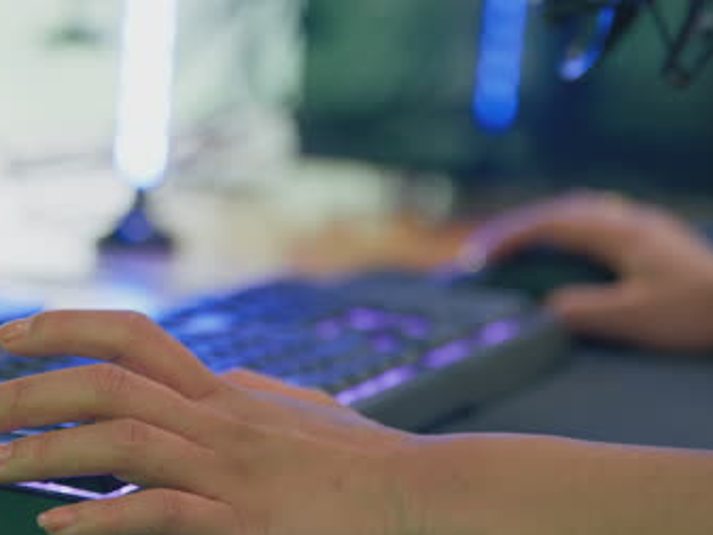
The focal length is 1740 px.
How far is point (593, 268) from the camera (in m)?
1.072
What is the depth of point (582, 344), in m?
1.022
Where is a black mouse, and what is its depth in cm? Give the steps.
Position in the image: (542, 272)
Edge pixels: (459, 281), (612, 270)
Size in pixels = √((612 - 459)² + (281 - 270)²) = 153 px
Physical size ≈ 9.5 cm
Depth = focal length · physical size / size in pixels = 1740 · 9.5 / 153 = 108.0 cm
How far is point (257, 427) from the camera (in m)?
0.701
